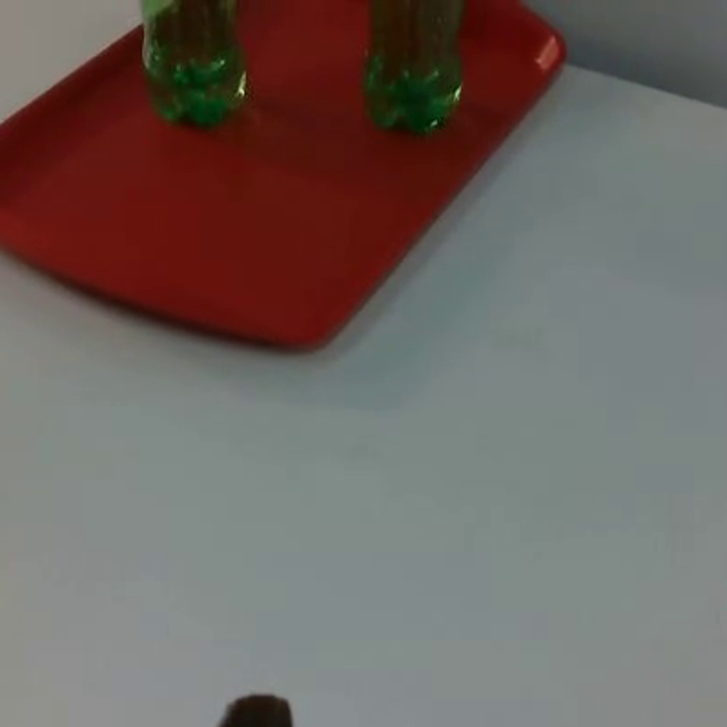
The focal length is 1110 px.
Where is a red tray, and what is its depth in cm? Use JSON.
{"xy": [257, 230], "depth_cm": 62.0}
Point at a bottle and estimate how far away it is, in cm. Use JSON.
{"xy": [192, 57], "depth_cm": 66.1}
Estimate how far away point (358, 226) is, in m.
0.62
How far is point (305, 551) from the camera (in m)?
0.48
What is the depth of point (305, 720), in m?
0.43
